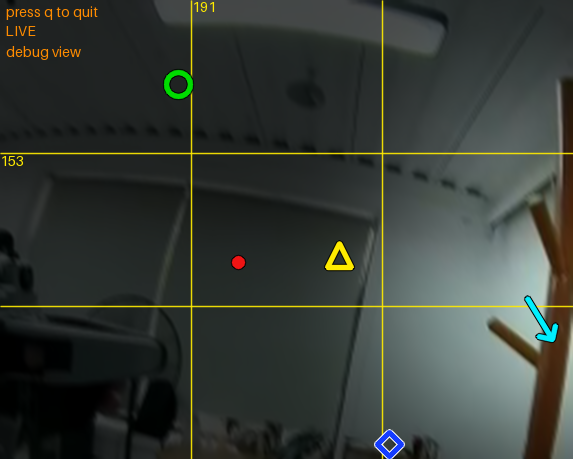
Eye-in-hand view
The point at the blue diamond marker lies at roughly 204 centimetres from the camera.
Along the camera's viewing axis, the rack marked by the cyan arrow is 26 centimetres out.
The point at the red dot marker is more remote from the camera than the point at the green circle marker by 42 centimetres.
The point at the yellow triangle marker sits 294 centimetres from the camera.
